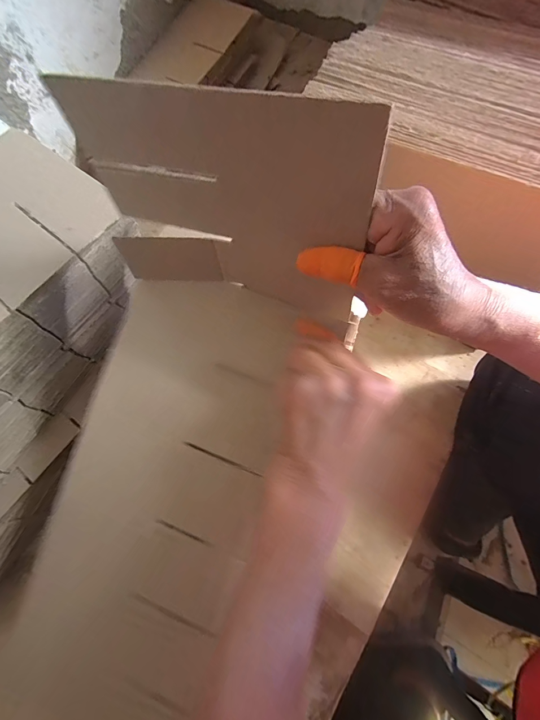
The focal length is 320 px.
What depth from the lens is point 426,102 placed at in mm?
347

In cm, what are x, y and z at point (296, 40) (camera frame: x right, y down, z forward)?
(5.5, -65.0, 65.4)

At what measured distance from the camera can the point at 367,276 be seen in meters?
0.20

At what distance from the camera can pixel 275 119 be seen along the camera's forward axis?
0.518 ft

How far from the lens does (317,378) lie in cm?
21.1

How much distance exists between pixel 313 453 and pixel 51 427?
1.109 ft

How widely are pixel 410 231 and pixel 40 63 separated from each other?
0.60 metres

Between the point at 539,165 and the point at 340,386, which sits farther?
the point at 539,165

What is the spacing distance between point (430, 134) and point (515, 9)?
194 millimetres

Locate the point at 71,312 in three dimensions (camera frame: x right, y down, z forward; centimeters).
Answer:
(-21.9, -5.2, 35.5)

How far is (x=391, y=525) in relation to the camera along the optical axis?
0.39 meters

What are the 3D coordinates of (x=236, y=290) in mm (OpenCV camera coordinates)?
(-30, -62, 287)

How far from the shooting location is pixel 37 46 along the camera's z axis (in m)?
0.45

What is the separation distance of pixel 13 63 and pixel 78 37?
4.56 inches

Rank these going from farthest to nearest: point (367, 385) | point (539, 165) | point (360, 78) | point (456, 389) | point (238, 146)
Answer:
point (456, 389) → point (360, 78) → point (539, 165) → point (367, 385) → point (238, 146)

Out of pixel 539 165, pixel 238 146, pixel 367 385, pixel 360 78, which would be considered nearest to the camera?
pixel 238 146

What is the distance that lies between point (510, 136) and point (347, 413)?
0.34 metres

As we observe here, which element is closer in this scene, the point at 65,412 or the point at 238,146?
the point at 238,146

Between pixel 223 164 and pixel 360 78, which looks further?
pixel 360 78

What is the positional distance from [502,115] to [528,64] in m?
0.09

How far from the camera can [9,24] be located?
0.41 m

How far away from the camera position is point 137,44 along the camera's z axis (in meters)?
0.56

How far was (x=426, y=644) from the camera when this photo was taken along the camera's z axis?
0.58 meters
